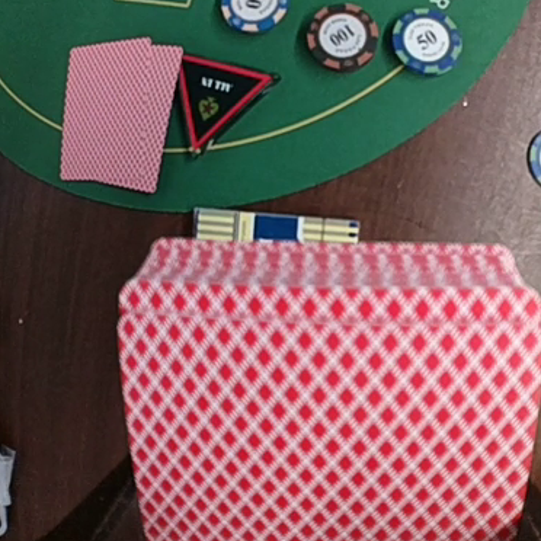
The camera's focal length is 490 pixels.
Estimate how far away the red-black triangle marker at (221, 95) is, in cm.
28.6
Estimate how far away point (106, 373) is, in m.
0.29
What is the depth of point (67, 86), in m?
0.29
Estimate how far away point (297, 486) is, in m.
0.07
